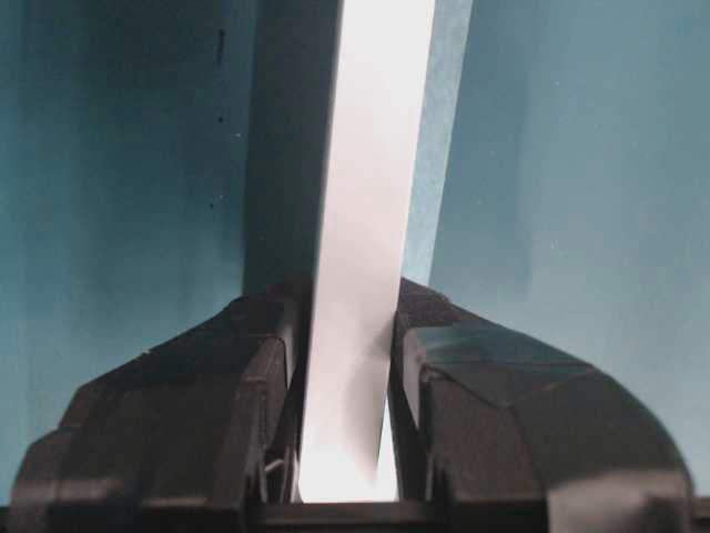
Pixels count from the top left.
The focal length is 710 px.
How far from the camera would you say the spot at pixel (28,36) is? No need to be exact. 14 centimetres
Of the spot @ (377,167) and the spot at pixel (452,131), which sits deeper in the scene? the spot at pixel (452,131)
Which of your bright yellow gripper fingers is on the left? Neither is yellow; both fingers are dark.
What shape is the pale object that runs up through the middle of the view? It is a long, narrow, straight-edged strip.
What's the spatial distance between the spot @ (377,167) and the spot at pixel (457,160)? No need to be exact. 4 centimetres
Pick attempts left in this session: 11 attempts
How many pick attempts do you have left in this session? I have 11 attempts left in this session.
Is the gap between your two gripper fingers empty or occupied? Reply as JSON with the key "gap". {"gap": "occupied"}
